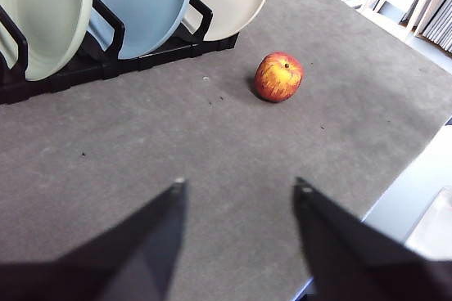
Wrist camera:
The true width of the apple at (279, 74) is 6.8cm.
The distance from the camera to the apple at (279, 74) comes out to 55.4cm.
